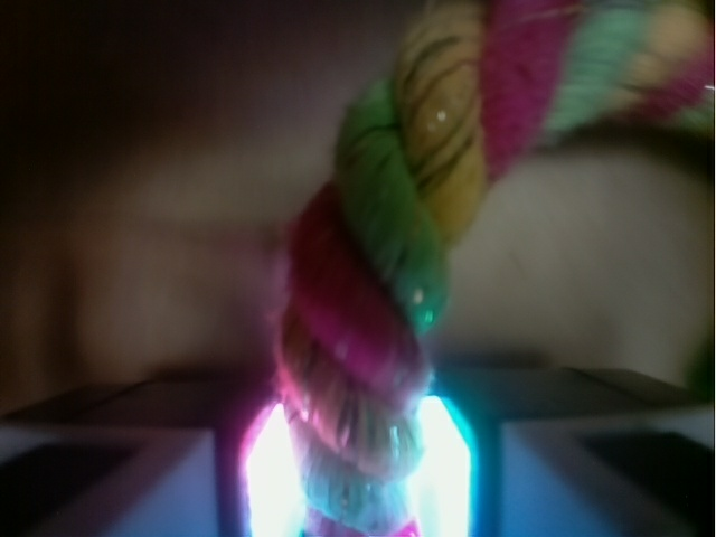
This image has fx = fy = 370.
### camera to the spot at (178, 352) distance pls
Measure in millimeters. Roughly is fine. Answer in JSON.
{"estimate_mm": 72}

### How far does the camera sit from the spot at (660, 145) (millimeters)? Roughly is fine. Answer in JSON.
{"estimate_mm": 70}

### Find the distance between the spot at (660, 145) and the spot at (178, 352). Measure in millimeters. Roughly is fine. Answer in JSON.
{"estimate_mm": 108}

